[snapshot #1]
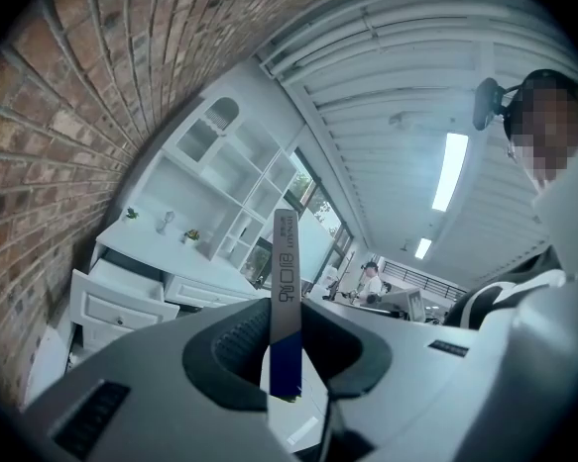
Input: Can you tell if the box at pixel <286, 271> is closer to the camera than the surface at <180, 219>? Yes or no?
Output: Yes
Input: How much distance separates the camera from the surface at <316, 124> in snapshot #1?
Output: Roughly 5.7ft
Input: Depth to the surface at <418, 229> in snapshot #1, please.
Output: Roughly 8.7ft
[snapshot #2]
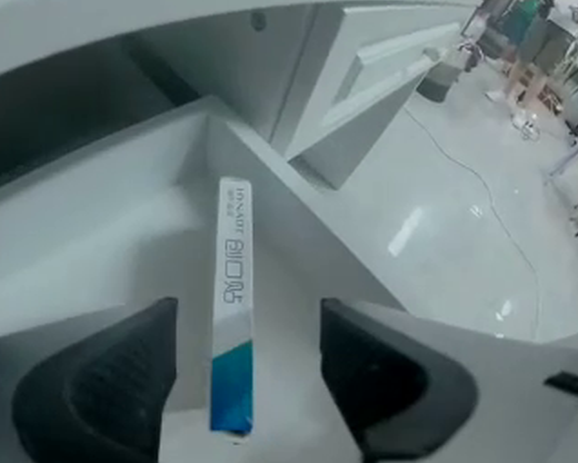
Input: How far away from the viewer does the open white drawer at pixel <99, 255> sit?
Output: Roughly 0.6ft
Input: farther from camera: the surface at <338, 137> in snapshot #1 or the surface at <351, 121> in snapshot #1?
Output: The surface at <338, 137> in snapshot #1
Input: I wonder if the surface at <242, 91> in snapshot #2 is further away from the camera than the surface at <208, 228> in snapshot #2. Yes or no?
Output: No
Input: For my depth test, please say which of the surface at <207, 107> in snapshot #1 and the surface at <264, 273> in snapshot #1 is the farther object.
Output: The surface at <264, 273> in snapshot #1
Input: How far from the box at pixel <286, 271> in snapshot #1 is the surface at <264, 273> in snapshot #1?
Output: Roughly 7.6ft
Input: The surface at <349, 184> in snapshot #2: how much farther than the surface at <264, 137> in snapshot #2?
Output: Roughly 2.9ft
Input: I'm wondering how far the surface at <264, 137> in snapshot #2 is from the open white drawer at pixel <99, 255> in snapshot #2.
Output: Roughly 0.6ft
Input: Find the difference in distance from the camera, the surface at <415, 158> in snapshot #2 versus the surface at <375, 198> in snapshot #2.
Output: Roughly 0.7ft
